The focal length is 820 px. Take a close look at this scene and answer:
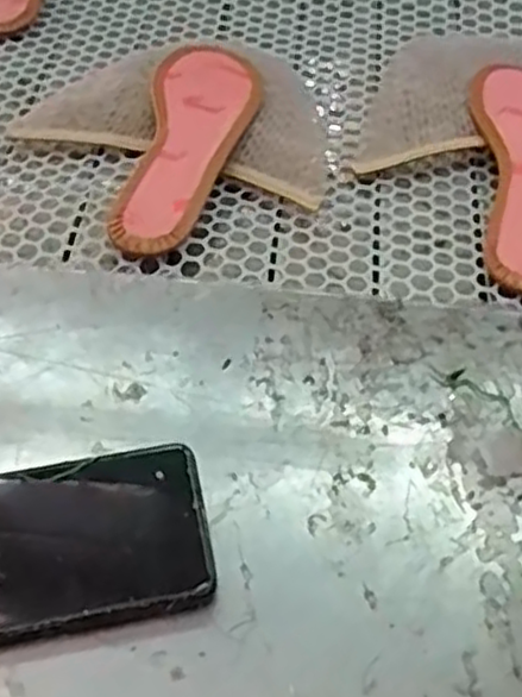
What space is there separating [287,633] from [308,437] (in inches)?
3.85

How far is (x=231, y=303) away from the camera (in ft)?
1.499

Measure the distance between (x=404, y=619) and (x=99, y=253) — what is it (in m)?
0.278

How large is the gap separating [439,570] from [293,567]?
2.59 inches

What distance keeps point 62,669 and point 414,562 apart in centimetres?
16.1

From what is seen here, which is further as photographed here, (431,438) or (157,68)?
(157,68)

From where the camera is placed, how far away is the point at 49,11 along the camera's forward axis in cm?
66.5

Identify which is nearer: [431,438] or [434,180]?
[431,438]

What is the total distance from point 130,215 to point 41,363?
121 mm

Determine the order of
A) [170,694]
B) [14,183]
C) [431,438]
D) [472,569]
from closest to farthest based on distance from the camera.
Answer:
[170,694]
[472,569]
[431,438]
[14,183]

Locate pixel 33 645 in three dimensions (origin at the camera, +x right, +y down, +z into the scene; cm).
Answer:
(-9.7, 12.6, 35.2)

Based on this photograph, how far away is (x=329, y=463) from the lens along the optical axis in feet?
1.345

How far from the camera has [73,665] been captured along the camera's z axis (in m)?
0.351

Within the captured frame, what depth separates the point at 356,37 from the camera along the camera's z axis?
0.665 meters

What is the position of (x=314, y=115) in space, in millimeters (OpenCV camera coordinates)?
(38, -168, 589)

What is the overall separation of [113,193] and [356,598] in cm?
30.8

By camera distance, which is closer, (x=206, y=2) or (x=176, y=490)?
(x=176, y=490)

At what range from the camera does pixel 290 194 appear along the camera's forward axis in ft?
1.798

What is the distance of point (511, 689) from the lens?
349mm

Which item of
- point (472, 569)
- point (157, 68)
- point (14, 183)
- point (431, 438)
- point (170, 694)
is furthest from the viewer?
point (157, 68)

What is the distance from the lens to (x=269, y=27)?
2.182ft

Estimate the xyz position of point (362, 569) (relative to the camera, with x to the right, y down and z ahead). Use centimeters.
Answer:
(4.5, 9.9, 37.8)

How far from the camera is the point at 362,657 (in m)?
0.355
